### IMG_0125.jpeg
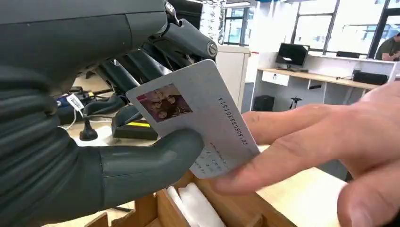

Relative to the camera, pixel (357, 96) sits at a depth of 197.8 centimeters.
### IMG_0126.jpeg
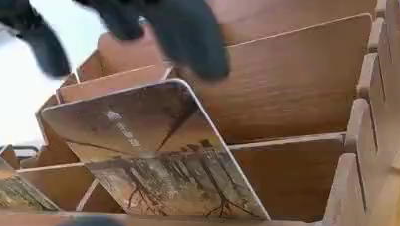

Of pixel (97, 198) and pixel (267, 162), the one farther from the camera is pixel (97, 198).
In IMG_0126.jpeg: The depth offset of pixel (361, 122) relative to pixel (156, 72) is -10.4 centimeters.
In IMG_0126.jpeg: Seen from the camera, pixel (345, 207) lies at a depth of 11.8 centimeters.
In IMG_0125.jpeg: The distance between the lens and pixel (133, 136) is 49.2 centimeters.
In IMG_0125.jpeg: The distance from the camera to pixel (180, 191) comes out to 21.8 centimeters.
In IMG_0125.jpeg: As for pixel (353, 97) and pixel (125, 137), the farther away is pixel (353, 97).
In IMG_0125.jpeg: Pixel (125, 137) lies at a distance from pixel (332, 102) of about 225.9 centimeters.
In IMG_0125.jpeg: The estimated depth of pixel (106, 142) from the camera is 43.7 centimeters.
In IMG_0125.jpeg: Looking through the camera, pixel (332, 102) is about 213.1 centimeters away.
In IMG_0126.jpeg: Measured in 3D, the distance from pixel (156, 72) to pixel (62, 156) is 9.4 centimeters.
